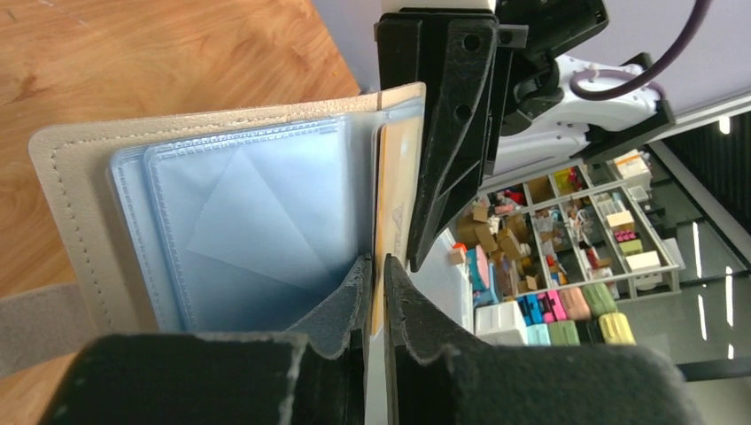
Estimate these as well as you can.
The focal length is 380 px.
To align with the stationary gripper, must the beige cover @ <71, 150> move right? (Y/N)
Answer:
Y
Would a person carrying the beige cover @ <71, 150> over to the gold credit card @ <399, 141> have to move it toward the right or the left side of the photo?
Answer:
right
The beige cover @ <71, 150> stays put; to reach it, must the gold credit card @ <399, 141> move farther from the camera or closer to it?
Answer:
closer
